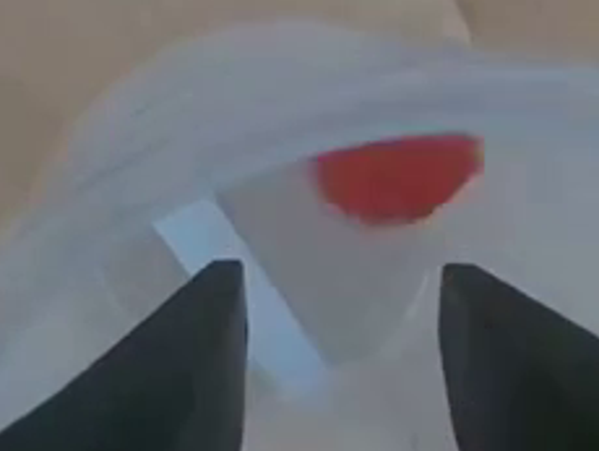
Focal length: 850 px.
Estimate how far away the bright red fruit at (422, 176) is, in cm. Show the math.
Real span ≈ 3.1 cm
Edge pixels: (322, 196), (481, 165)
Span in pixels = √((481 − 322)² + (196 − 165)²) = 162 px
Depth = focal length × real span / span in pixels = 850 × 3.1 / 162 = 16.3 cm
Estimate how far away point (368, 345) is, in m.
0.175
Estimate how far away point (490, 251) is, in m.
0.173
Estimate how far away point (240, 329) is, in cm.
9.2
